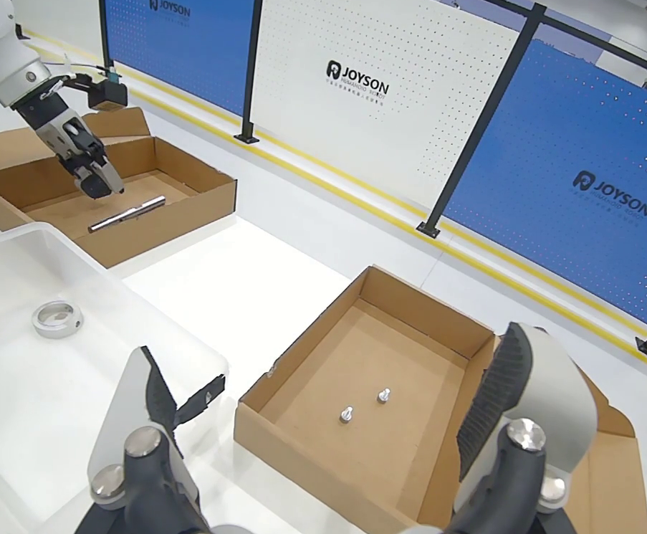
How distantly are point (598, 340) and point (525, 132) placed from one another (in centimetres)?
111.5

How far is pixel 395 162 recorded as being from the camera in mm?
2022

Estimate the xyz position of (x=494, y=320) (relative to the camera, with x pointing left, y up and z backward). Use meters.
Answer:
(-0.785, -0.262, -1.547)

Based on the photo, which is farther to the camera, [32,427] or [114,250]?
[114,250]

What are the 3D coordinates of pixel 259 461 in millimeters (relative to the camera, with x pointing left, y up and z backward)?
(66, -196, -326)

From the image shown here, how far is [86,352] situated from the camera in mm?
378

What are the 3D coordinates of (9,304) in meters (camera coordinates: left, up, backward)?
(0.369, -0.045, -0.404)

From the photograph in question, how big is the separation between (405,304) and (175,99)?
2.57m

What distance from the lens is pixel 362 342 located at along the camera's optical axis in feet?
1.58

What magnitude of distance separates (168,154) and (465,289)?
4.754 feet

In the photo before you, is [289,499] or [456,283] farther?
[456,283]

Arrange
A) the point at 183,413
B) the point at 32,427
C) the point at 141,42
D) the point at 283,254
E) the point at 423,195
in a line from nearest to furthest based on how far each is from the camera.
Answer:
the point at 183,413 < the point at 32,427 < the point at 283,254 < the point at 423,195 < the point at 141,42

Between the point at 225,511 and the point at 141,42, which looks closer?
the point at 225,511

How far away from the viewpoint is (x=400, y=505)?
319 millimetres

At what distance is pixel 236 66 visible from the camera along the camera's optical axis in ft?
7.18

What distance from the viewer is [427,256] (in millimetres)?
1857

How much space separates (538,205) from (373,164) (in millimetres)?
923

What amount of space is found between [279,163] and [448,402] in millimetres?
1956

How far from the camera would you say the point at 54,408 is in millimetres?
322

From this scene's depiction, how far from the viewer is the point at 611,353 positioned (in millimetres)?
1598

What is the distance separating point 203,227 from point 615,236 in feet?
6.34

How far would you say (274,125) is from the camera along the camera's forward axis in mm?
2281

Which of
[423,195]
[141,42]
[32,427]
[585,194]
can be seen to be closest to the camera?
[32,427]
